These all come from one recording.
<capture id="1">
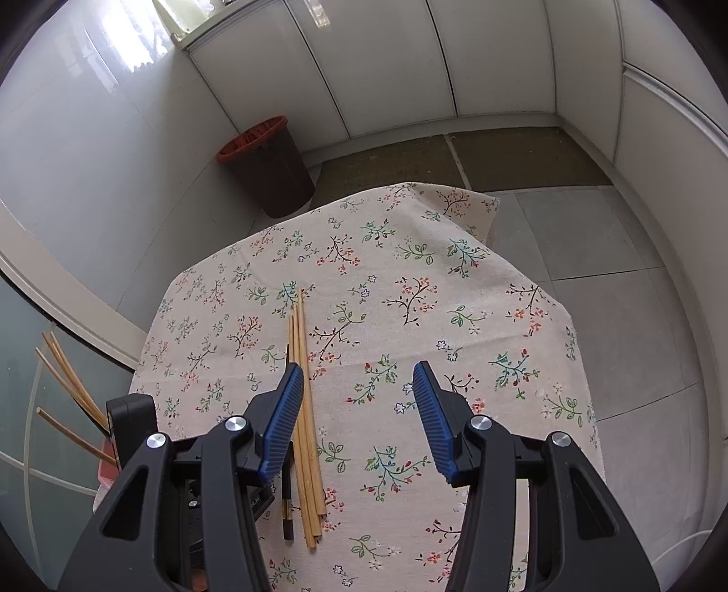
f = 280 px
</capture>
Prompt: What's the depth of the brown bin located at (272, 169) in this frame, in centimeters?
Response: 77.1

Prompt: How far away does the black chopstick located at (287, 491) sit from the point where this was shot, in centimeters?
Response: 20.4

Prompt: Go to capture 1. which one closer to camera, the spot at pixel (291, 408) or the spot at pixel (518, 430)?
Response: spot at pixel (291, 408)

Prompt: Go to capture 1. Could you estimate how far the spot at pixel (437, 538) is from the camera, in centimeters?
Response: 14.9

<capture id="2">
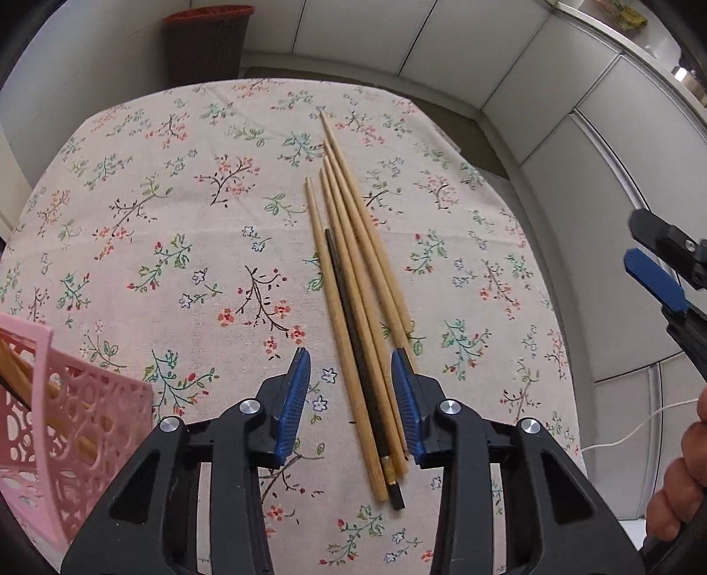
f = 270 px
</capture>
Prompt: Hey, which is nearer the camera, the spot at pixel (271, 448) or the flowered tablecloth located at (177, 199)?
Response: spot at pixel (271, 448)

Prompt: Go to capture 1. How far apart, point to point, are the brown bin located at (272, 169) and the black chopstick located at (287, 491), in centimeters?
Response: 83.5

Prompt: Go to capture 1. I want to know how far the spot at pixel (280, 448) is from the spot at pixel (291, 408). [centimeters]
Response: 2.0

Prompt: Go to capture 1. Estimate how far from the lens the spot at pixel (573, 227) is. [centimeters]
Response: 52.2

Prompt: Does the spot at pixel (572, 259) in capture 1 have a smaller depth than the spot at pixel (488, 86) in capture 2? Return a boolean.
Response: true

